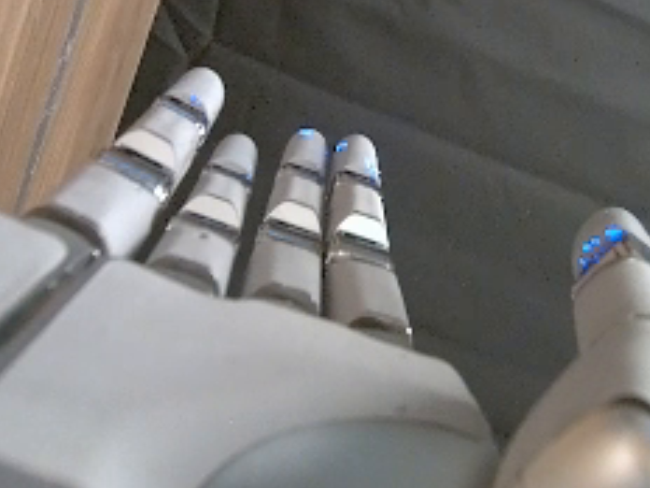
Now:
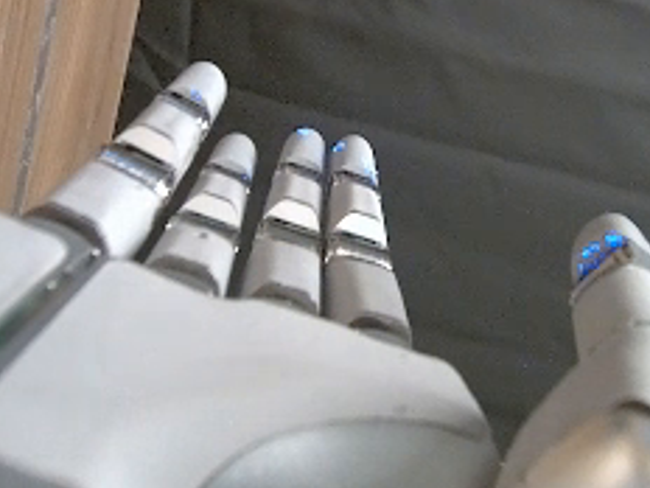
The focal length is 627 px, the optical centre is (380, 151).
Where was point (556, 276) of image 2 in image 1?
[556, 294]
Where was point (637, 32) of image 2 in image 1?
out of view
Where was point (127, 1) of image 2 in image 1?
out of view
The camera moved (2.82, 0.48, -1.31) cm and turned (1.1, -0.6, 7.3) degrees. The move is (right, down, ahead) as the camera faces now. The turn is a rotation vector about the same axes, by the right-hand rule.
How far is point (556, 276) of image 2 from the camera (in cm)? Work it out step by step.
In image 1: (556, 294)
Lens distortion: small, but non-square pixels can throw off triangulation
Estimated depth ≈ 80.6 cm
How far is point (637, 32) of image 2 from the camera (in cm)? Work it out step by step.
In image 1: out of view, so can't triangulate
Estimated depth ≈ 75.3 cm
